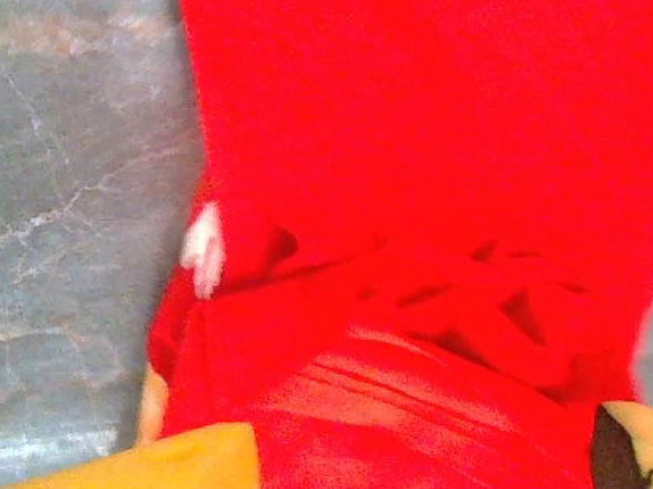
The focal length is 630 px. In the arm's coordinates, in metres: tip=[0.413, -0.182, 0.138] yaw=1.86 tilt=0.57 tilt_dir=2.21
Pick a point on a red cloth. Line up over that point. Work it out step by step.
Red cloth: at (483, 45)
Going straight down, the gripper lands at: (237, 243)
Gap right in the image ≈ 0.089 m
Gap up in the image ≈ 0.054 m
Image right, in the arm's axes = (cos(yaw), sin(yaw)) = (cos(1.86), sin(1.86)) = (-0.285, 0.958)
Image up, in the arm's axes = (-sin(yaw), cos(yaw)) = (-0.958, -0.285)
Move = gap right × image right + gap up × image up = 0.089 × (-0.285, 0.958) + 0.054 × (-0.958, -0.285) = (-0.077, 0.070) m
New position = tip + move = (0.413, -0.182) + (-0.077, 0.070) = (0.336, -0.112) m
Distance to move = √((-0.077)² + 0.070²) = 0.104 m
Lined up before the move (within 0.02 m)? 0.104 ≥ 0.02, so no
